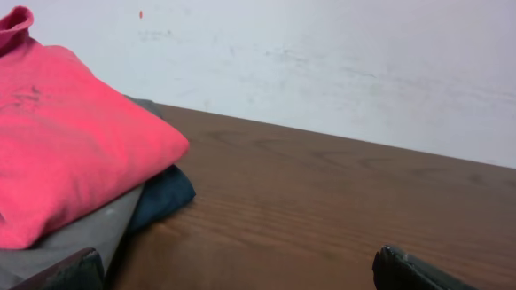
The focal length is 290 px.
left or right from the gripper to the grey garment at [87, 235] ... Left.
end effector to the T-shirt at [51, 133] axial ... 0.15 metres.
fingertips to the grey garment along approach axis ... 0.09 metres.
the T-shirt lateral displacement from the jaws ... Left: 0.15 metres.
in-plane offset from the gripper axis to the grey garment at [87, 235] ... Left: 0.11 metres; down: 0.07 metres.
